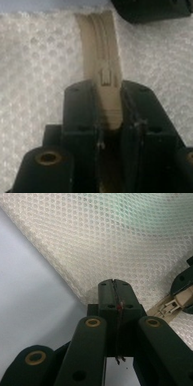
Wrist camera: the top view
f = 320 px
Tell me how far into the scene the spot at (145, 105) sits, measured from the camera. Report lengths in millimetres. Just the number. 84
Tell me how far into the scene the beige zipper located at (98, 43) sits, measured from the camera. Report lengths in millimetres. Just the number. 110
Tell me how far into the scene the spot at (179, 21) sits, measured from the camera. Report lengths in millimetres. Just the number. 132
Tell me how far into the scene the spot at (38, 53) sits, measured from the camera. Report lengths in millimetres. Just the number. 123
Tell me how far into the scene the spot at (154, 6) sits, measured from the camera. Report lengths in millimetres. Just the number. 109
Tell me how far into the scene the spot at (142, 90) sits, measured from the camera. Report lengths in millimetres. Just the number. 96
